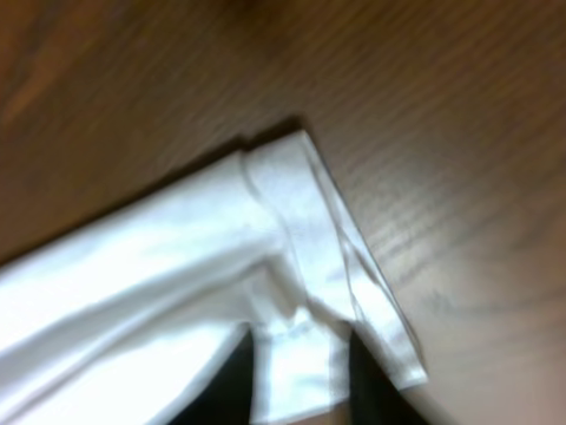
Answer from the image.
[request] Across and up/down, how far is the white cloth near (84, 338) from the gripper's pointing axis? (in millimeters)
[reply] 114 millimeters left, then 71 millimeters down.
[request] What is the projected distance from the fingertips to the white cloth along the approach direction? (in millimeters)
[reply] 80 millimeters.
